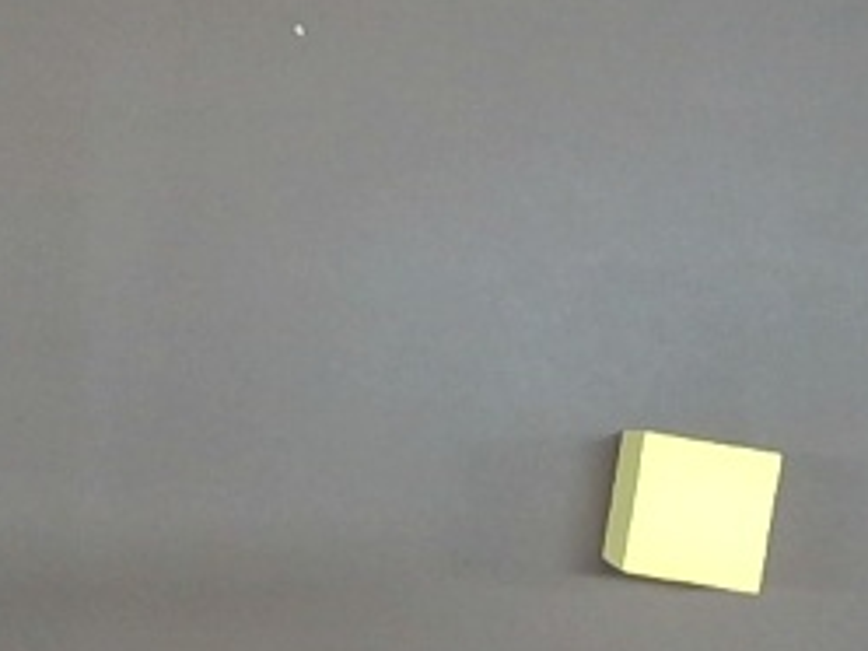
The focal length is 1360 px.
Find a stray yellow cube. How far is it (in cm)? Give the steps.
Pixel: (698, 516)
Opposite edges: (610, 498), (773, 525)
Size in pixels = √((773 - 610)² + (525 - 498)²) = 165 px
True size ≈ 7.1 cm
Distance = focal length · true size / size in pixels = 1360 · 7.1 / 165 = 58.5 cm
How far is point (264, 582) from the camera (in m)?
0.65
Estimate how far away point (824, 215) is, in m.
0.64
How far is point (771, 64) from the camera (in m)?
0.64
